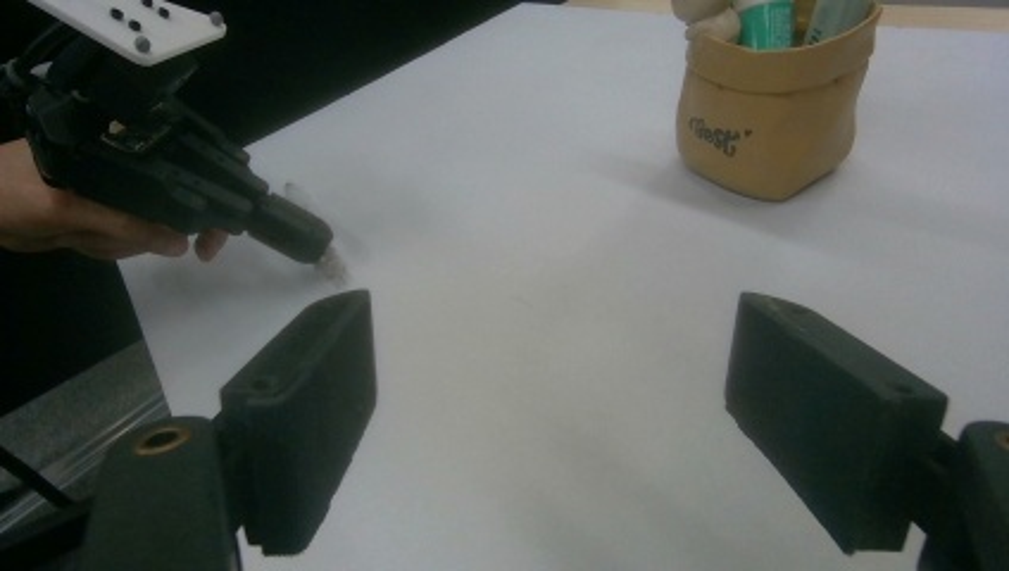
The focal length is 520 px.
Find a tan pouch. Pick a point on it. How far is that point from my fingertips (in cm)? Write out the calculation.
Where the fingertips would meet: pixel (544, 325), depth ≈ 11.2 cm
Tan pouch: pixel (765, 113), depth ≈ 22.9 cm
Forward = object depth - fingertip depth = 22.9 - 11.2 = 11.7 cm
Right of the fingertips ≈ 10.8 cm
Down from the fingertips ≈ -8.6 cm
Distance = √(forward² + right² + down²) = √(11.7² + 10.8² + (-8.6)²) = 18.1 cm
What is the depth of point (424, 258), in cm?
29.4
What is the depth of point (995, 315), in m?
0.19
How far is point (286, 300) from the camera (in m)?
0.29
